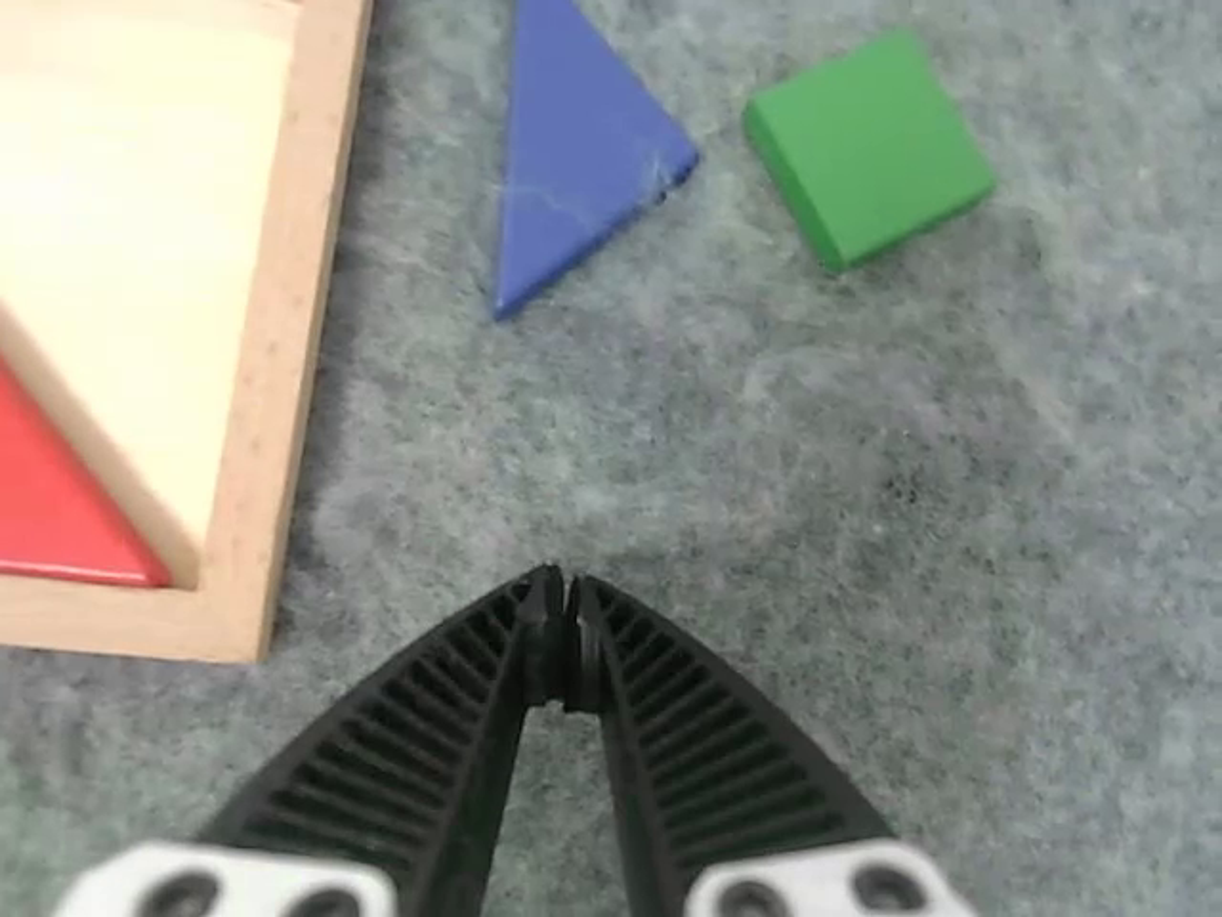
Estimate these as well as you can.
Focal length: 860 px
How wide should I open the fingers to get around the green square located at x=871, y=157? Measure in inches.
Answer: I'd estimate 1.5 in.
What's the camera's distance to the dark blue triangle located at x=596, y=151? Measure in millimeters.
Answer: Roughly 157 mm.
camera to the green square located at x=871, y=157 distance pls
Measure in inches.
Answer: 6.5 in from the camera.
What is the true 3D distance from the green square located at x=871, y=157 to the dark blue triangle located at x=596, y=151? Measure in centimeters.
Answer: Best guess: 5.3 cm.
